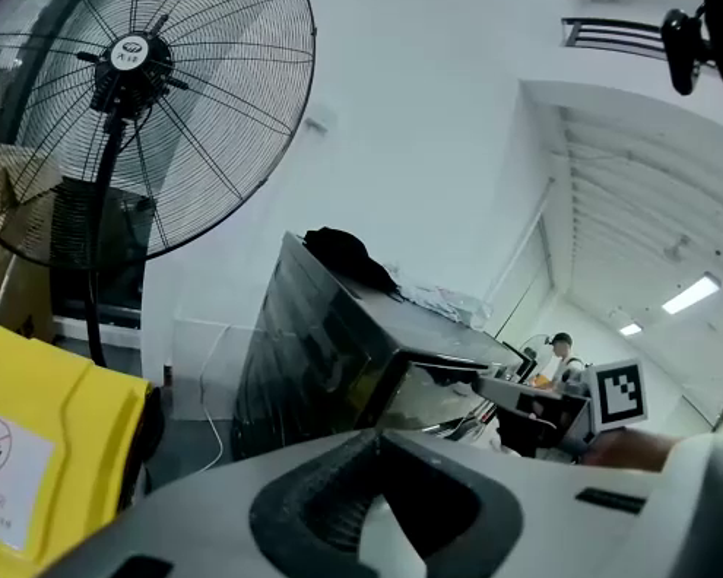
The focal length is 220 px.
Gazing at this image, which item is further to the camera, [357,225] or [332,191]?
[357,225]

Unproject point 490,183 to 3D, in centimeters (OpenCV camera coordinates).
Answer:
(80.4, -70.2, 123.9)

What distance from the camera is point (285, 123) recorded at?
0.486 m

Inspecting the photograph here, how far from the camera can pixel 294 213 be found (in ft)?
2.610

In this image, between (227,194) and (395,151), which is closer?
(227,194)

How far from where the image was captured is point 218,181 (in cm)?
48.2

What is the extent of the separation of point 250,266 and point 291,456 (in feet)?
2.690

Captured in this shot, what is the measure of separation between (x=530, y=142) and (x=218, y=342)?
2.253 meters

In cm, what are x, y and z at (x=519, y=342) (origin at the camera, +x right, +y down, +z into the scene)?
(328.7, 104.1, 386.4)

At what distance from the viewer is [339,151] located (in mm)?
774

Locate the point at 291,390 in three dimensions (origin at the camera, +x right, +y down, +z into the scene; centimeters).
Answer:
(-12.2, 17.0, 34.4)

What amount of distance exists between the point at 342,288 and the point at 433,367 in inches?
5.90

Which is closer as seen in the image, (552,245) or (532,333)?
(552,245)

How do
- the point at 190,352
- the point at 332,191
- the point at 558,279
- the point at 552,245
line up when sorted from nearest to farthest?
the point at 190,352 < the point at 332,191 < the point at 552,245 < the point at 558,279

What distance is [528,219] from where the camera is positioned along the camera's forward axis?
1.754m

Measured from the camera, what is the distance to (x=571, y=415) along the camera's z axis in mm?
148

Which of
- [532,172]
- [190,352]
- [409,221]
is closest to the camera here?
[190,352]

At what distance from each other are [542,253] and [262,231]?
3482 millimetres

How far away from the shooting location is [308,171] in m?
0.758

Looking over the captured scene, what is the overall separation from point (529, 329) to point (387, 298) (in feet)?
16.929

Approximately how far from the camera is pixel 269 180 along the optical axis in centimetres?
71.0

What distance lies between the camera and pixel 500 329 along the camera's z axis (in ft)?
9.591

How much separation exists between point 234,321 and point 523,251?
111.07 inches
